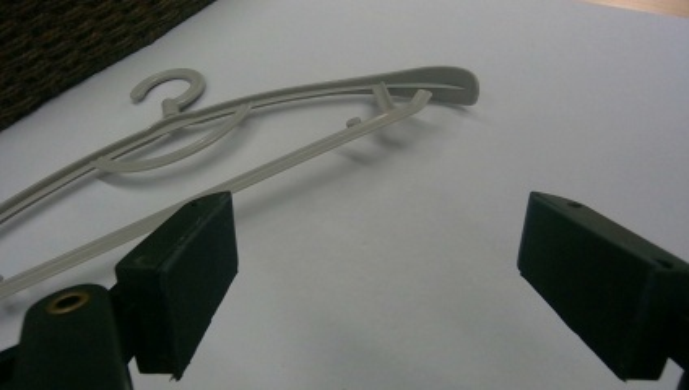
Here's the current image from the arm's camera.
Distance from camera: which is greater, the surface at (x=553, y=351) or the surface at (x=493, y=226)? The surface at (x=493, y=226).
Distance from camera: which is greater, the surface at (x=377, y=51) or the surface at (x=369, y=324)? The surface at (x=377, y=51).
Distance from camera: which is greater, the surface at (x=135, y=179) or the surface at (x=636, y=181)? The surface at (x=135, y=179).
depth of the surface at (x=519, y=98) 27.1 centimetres.
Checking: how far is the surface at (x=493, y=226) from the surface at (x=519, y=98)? 12.1 centimetres.
